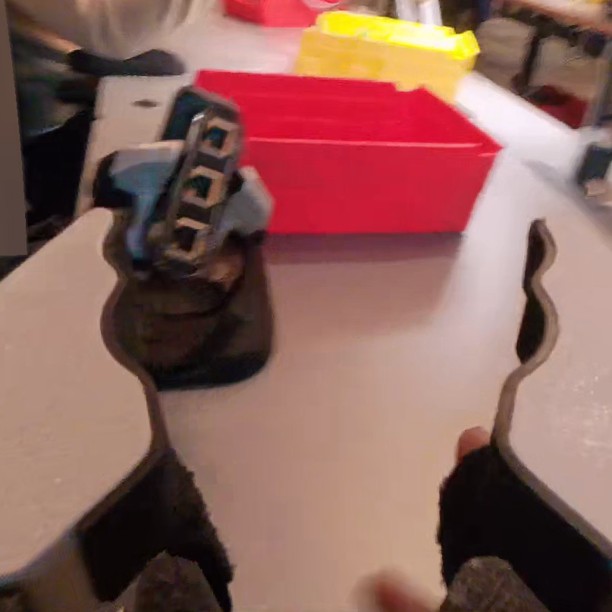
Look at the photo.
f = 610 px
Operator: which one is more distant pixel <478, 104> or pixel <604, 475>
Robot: Pixel <478, 104>.
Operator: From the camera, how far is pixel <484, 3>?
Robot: 431.6 centimetres.
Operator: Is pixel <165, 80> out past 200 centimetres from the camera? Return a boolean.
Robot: False
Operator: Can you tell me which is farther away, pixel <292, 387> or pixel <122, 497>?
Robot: Pixel <292, 387>.
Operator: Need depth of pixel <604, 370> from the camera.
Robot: 8.4 centimetres.
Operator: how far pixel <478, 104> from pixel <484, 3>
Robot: 389.0 centimetres.
